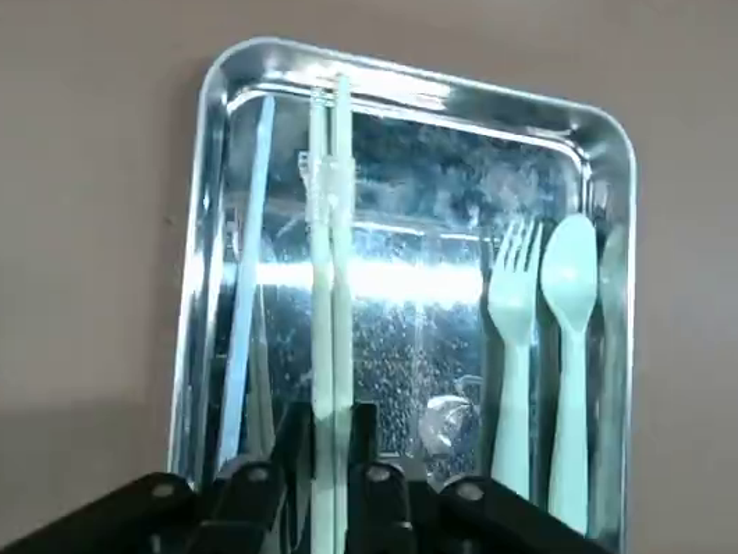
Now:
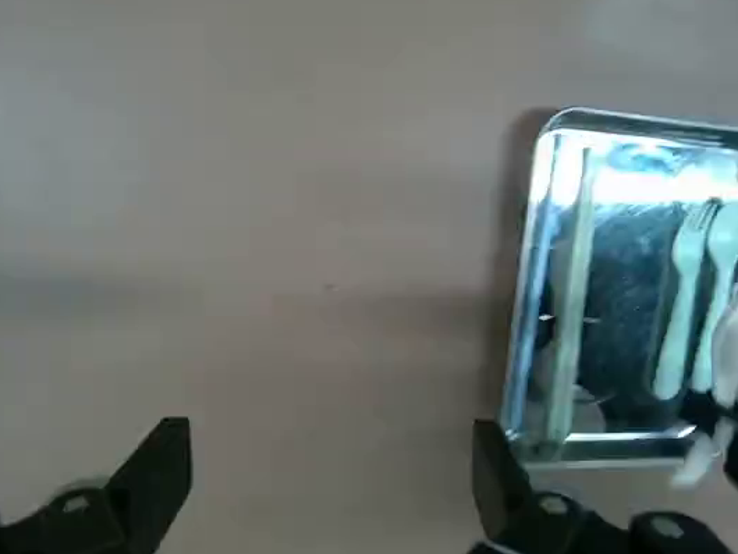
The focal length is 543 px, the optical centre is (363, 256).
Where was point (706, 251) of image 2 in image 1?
[541, 301]
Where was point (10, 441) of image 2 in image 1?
out of view
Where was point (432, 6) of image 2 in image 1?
out of view
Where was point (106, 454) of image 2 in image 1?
out of view
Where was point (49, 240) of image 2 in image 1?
out of view
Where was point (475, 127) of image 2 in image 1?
[95, 76]
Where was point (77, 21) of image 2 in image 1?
out of view
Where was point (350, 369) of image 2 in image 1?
out of view
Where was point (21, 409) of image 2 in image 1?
out of view
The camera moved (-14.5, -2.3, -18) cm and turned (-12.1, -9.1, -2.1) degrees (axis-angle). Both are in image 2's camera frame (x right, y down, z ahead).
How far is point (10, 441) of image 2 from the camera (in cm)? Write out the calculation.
In image 1: out of view, so can't triangulate
Depth by eye ≈ 35.4 cm
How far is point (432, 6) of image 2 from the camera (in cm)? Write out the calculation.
In image 1: out of view, so can't triangulate
Depth by eye ≈ 35.9 cm
